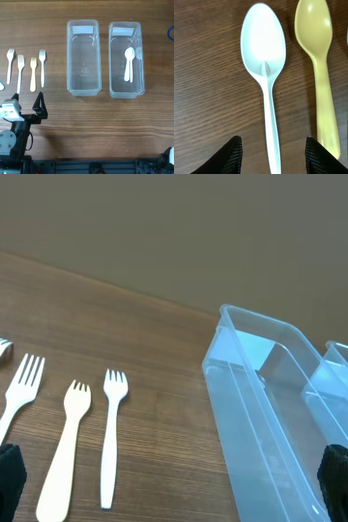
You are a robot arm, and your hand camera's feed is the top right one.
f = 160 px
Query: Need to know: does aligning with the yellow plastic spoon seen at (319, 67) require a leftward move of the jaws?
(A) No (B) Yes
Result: A
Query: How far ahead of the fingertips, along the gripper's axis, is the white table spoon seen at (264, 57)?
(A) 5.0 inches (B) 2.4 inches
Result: B
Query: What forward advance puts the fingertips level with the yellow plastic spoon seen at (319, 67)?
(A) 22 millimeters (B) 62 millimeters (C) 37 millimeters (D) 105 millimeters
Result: B
